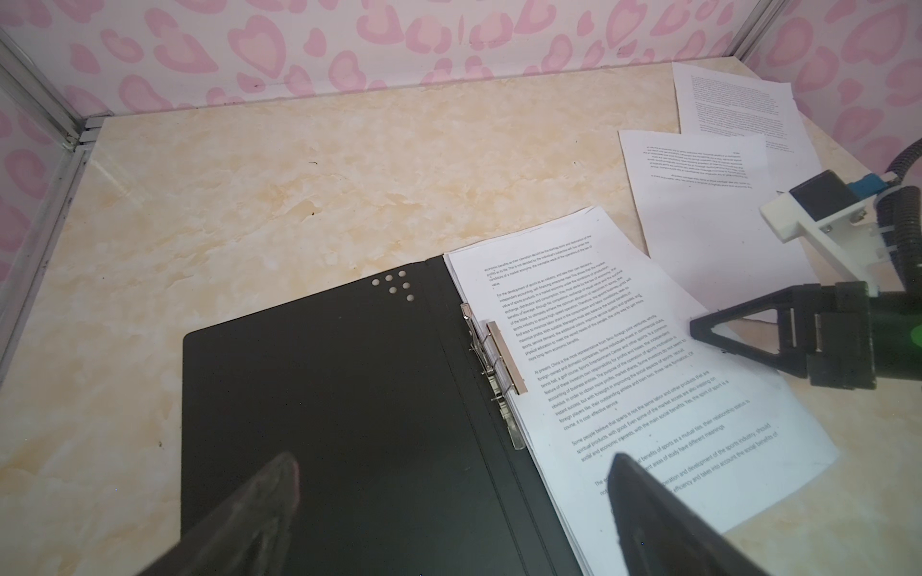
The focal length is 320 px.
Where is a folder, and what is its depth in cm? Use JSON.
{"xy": [357, 378], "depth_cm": 30.1}
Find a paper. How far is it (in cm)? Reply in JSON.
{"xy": [728, 104], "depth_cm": 56.2}
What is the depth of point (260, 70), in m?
0.496
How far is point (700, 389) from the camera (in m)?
0.314
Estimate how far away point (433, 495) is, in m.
0.261
